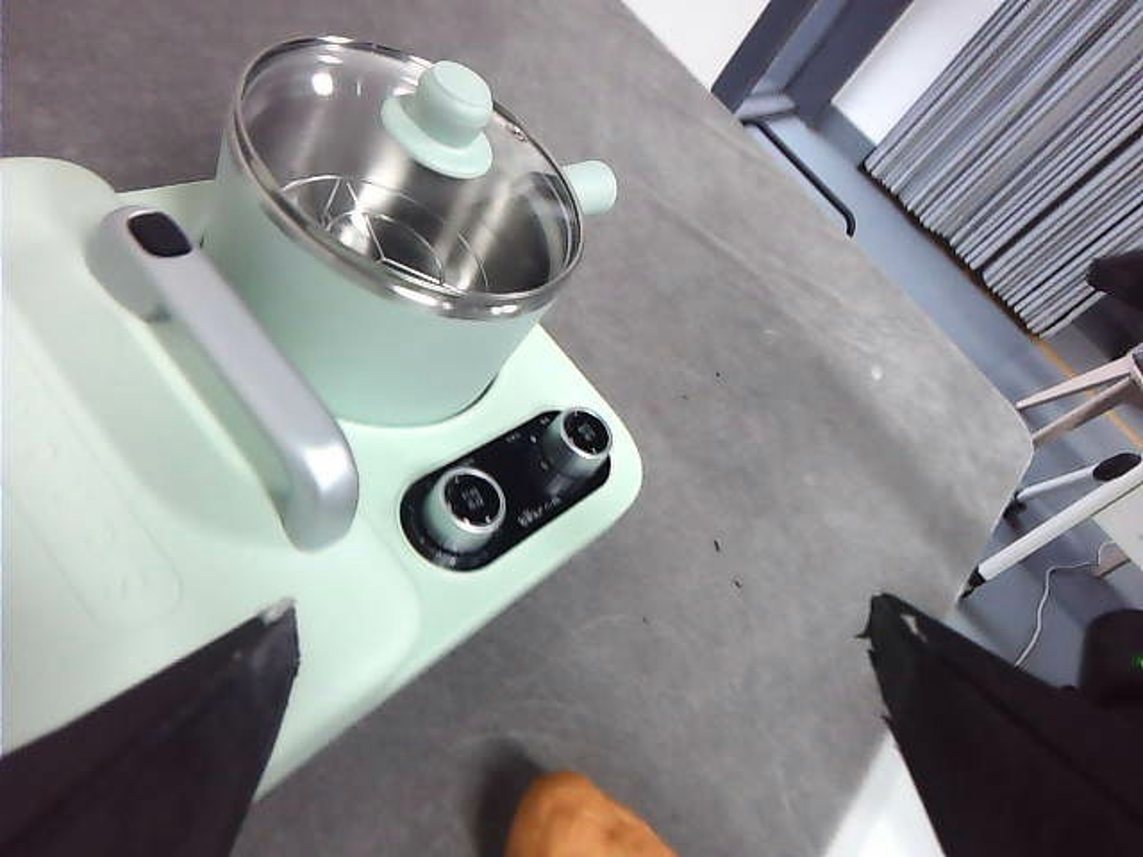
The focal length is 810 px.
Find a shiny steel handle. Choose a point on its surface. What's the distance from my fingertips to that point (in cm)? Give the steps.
Where the fingertips would meet: at (591, 624), depth ~ 12.3 cm
Shiny steel handle: at (140, 254), depth ~ 28.3 cm
Ahead = object depth - fingertip depth = 28.3 - 12.3 = 16.0 cm
Right of the fingertips ~ -15.5 cm
Down from the fingertips ~ -9.0 cm
Total distance = sqrt(ahead**2 + right**2 + down**2) = sqrt(16.0**2 + (-15.5)**2 + (-9.0)**2) = 24.0 cm
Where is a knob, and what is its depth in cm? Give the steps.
Pixel: (467, 507)
Opposite edges: (439, 543), (488, 477)
Span in the image = sqrt((488 - 439)**2 + (543 - 477)**2) = 82 px
Real span ~ 3.6 cm
Depth = focal length * real span / span in the image = 810 * 3.6 / 82 = 35.6 cm
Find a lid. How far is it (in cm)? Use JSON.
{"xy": [359, 134], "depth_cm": 40.6}
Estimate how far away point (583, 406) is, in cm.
45.4
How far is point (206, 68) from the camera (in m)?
0.541
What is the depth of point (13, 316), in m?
0.285
